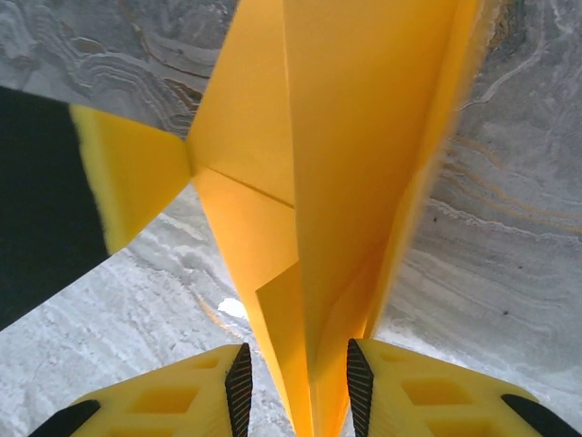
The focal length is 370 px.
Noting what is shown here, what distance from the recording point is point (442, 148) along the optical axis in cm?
10.7

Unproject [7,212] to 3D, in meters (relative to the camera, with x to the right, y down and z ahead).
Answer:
(-0.058, -0.001, 0.075)

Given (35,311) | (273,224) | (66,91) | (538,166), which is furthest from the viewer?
(35,311)

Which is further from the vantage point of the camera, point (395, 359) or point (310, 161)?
point (310, 161)

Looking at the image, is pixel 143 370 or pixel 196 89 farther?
pixel 143 370

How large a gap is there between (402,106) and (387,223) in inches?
1.40

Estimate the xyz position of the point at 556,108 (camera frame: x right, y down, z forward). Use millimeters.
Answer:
(71, -29, 96)

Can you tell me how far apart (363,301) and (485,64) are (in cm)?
7.8

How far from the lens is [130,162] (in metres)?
0.093

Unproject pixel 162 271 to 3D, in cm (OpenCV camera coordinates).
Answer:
(-5.1, 2.1, 14.7)

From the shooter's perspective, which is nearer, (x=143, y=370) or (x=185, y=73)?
(x=185, y=73)

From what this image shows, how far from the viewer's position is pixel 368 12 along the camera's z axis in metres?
0.106

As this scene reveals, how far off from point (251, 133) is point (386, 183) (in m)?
0.049

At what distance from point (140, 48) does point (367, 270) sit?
115mm

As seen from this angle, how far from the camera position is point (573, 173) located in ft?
0.318

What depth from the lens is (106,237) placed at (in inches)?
3.47

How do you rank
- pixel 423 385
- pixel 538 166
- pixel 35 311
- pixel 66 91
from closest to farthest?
pixel 423 385 < pixel 538 166 < pixel 66 91 < pixel 35 311

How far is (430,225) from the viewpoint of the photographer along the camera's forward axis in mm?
111

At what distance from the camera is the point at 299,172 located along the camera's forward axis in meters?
0.119

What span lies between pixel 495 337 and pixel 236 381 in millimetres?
78

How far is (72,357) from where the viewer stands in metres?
0.171

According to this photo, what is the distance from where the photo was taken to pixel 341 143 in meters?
0.112

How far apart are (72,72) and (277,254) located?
0.112 metres
